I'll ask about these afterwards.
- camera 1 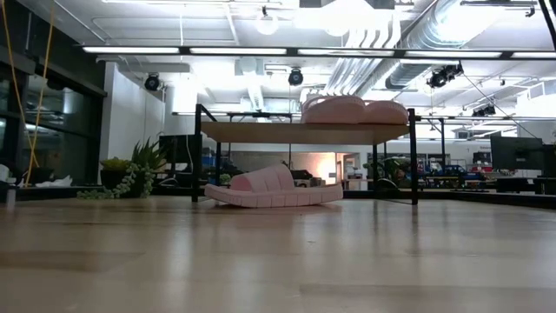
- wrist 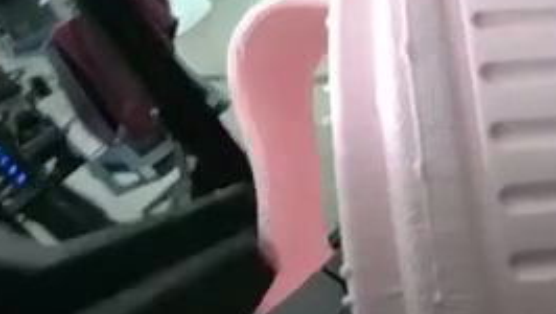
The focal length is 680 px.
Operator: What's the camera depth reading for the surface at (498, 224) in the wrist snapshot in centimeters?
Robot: 6.0
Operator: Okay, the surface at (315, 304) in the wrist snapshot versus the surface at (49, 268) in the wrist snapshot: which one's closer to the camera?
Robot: surface at (315, 304) in the wrist snapshot
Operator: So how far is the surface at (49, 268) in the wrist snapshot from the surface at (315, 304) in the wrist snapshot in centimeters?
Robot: 12.3
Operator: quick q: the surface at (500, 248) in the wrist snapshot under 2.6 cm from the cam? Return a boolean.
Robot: False
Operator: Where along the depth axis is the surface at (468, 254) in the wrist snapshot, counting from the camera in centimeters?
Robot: 6.0
